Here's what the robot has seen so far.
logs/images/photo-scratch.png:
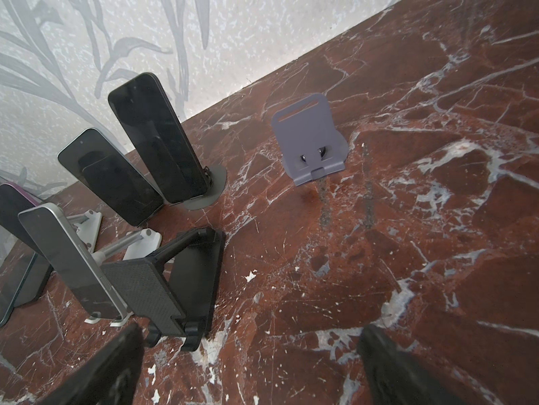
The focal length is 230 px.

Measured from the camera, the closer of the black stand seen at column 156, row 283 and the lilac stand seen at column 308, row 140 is the black stand.
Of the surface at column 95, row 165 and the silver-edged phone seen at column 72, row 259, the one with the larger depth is the surface at column 95, row 165.
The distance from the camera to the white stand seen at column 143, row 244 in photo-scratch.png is 12.9 inches.
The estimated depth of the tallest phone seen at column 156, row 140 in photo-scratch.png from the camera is 10.6 inches.
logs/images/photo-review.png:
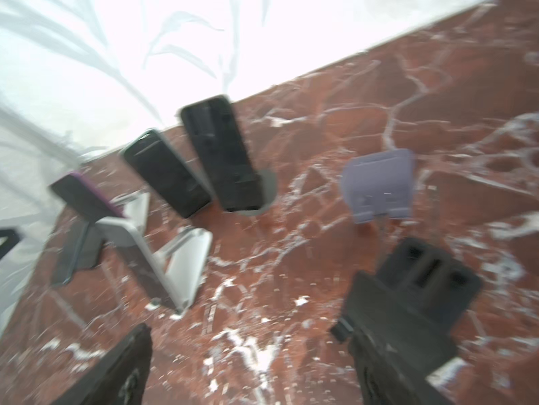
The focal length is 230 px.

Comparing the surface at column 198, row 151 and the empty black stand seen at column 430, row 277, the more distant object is the surface at column 198, row 151.
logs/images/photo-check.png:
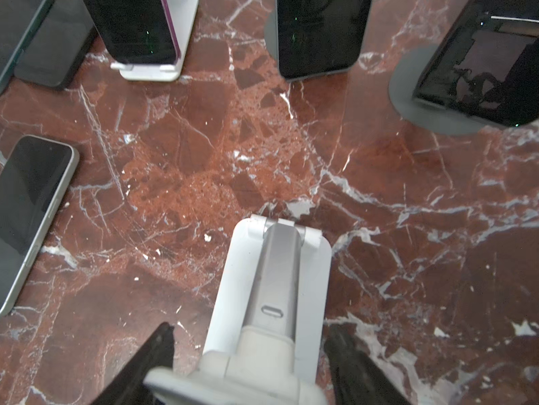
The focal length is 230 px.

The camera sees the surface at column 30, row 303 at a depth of 6.7 inches.
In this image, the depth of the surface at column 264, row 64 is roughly 8.8 inches.
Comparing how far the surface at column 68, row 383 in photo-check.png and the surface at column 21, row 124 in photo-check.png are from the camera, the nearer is the surface at column 68, row 383 in photo-check.png.
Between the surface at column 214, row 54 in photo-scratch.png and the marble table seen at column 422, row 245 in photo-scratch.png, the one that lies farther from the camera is the surface at column 214, row 54 in photo-scratch.png.
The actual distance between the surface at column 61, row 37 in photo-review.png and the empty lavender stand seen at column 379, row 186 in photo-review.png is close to 25.4 inches.
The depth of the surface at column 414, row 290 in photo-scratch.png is 7.4 inches.
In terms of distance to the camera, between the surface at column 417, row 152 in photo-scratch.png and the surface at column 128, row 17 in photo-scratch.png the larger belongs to the surface at column 128, row 17 in photo-scratch.png.
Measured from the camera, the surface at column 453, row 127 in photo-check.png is 7.9 inches away.
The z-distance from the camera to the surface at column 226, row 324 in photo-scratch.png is 9.0 inches.
